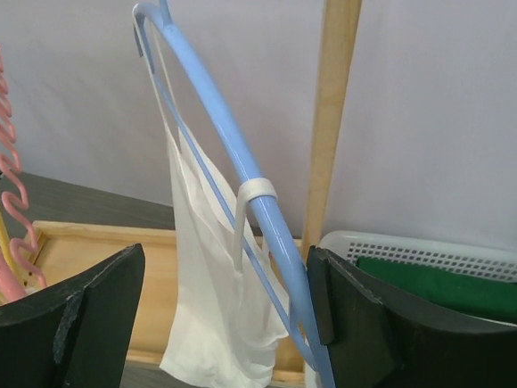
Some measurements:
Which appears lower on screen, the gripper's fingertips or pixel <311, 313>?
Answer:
Pixel <311, 313>.
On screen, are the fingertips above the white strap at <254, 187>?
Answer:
Nope.
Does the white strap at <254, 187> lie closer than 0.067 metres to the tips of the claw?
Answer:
Yep.
